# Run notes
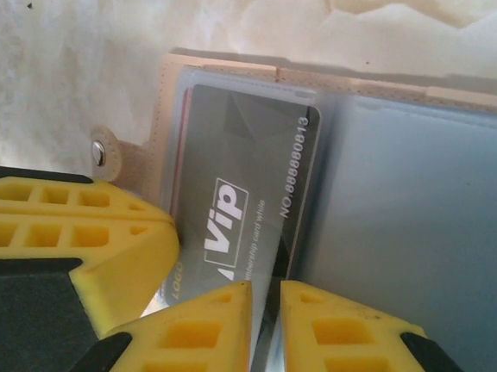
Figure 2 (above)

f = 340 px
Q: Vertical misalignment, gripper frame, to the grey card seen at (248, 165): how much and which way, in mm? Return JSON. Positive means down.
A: {"down_mm": -28}
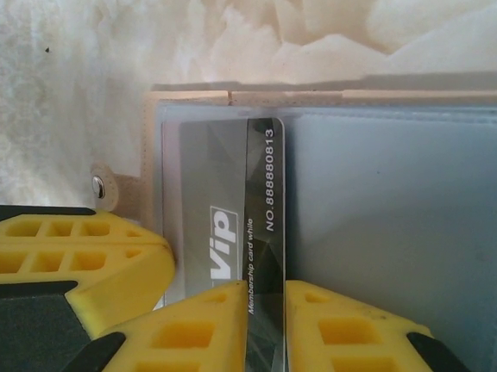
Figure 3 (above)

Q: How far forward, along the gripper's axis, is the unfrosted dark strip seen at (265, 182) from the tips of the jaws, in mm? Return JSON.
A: {"value_mm": 13}
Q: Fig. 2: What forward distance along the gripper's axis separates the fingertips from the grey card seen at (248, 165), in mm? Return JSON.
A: {"value_mm": 26}
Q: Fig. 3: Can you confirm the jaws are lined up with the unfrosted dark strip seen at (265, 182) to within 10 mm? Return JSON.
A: {"value": false}
